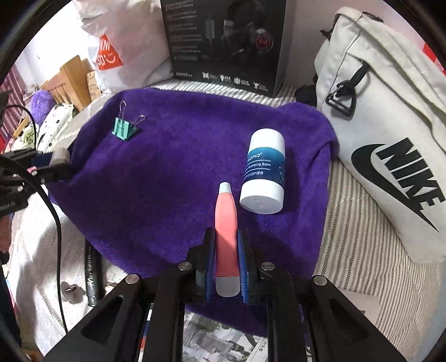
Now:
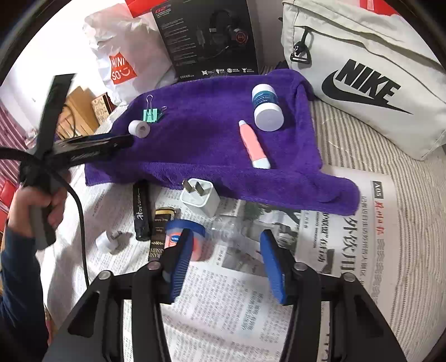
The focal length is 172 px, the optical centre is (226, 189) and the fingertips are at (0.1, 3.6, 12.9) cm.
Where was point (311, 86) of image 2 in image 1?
[338, 146]
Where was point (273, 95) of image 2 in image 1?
[277, 158]
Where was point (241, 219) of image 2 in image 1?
[194, 327]
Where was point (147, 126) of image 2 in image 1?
[113, 146]
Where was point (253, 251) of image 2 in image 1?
[200, 357]
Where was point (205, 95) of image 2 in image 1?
[194, 115]
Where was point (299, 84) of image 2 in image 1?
[325, 144]
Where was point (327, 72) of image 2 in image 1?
[369, 139]
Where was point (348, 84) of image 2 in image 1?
[388, 168]
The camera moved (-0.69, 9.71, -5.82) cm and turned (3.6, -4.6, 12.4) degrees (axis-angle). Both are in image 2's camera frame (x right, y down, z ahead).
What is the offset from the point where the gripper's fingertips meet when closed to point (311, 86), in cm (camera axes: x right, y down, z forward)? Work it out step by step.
Same point in image 1: (338, 146)
Lens distortion: too large to triangulate
Estimated depth: about 21.1 cm
Right of the camera: about 13.4 cm
Down from the camera: about -16.4 cm
From the fingertips = (right, down, depth) - fingertips = (13.4, -16.4, 21.1) - (0.1, 3.6, 12.9) = (13.3, -20.0, 8.2) cm
Between the fingers? no
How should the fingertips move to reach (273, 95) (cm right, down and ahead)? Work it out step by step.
Same point in image 1: (277, 158)
Lens distortion: too large to triangulate
Estimated depth: about 19.8 cm
Right of the camera: about 6.2 cm
Down from the camera: about -12.6 cm
From the fingertips = (right, down, depth) - fingertips = (6.2, -12.6, 19.8) - (0.1, 3.6, 12.9) = (6.1, -16.2, 6.9) cm
Between the fingers? no
